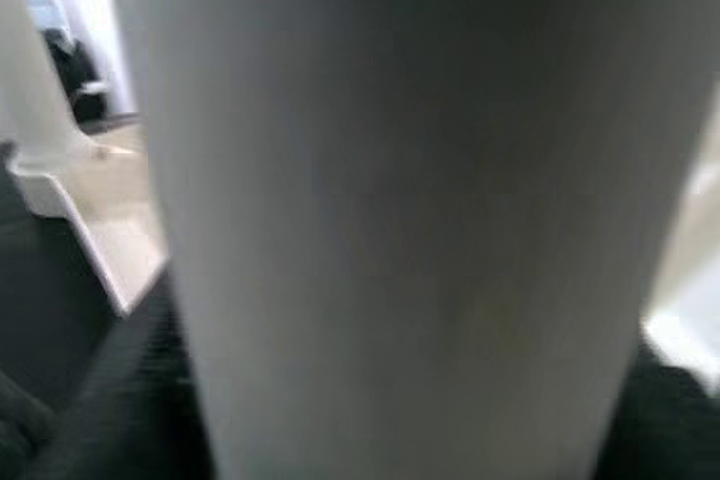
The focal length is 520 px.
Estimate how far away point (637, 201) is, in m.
0.051
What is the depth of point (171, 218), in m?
0.061
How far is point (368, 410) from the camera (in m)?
0.060
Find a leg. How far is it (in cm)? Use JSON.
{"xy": [415, 175], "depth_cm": 4.7}
